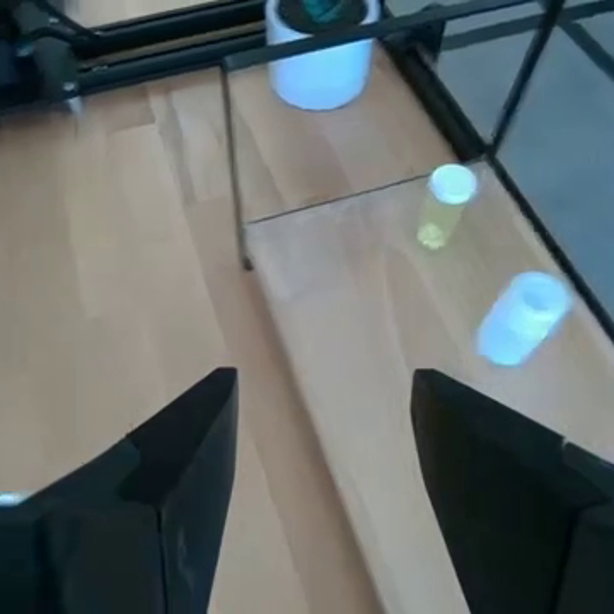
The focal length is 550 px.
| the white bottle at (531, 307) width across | 0.033 m |
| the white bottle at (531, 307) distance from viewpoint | 0.295 m |
